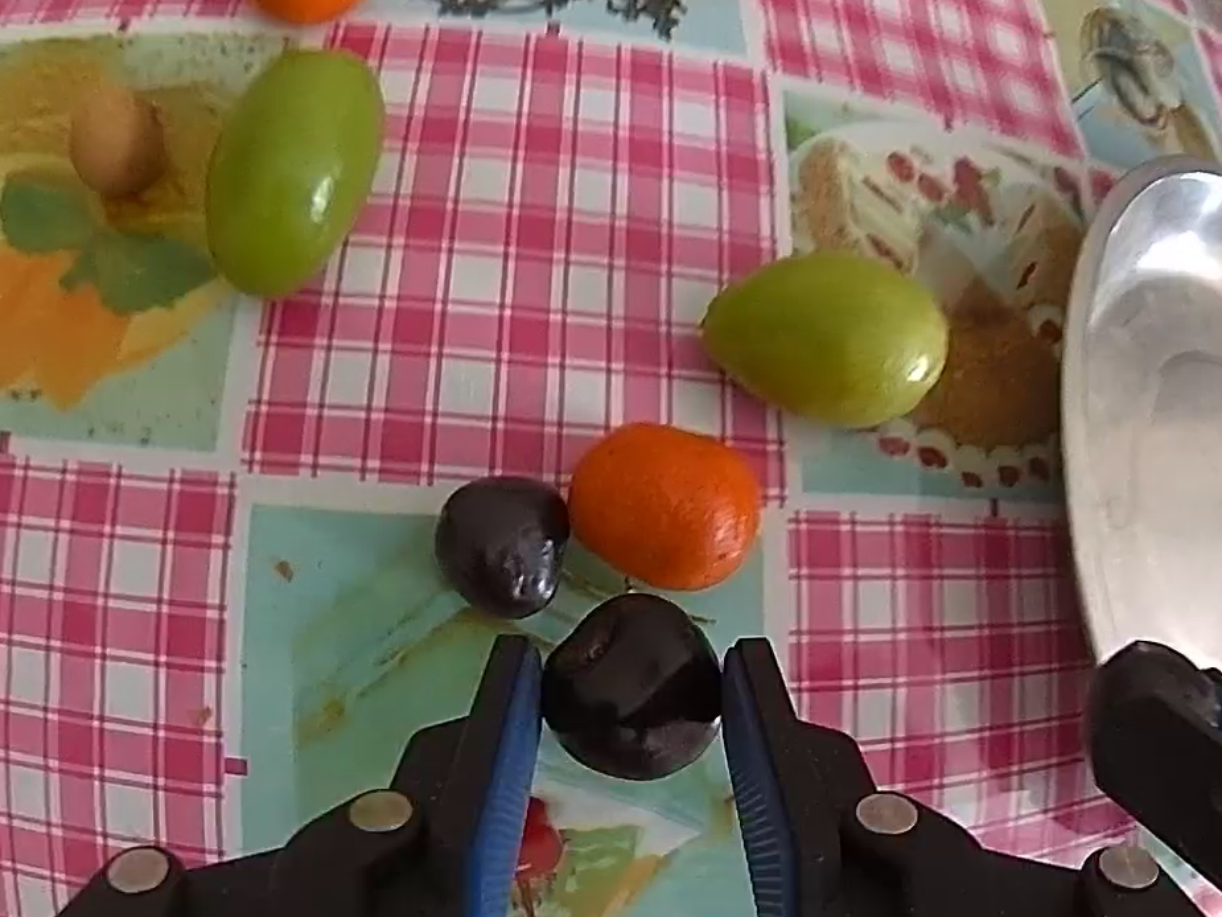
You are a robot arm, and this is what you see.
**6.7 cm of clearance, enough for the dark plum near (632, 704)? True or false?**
true

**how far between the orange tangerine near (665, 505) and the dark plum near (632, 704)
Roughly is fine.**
The direct distance between the orange tangerine near (665, 505) and the dark plum near (632, 704) works out to 4 cm.

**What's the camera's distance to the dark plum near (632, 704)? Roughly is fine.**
The camera's distance to the dark plum near (632, 704) comes out to 12 cm.

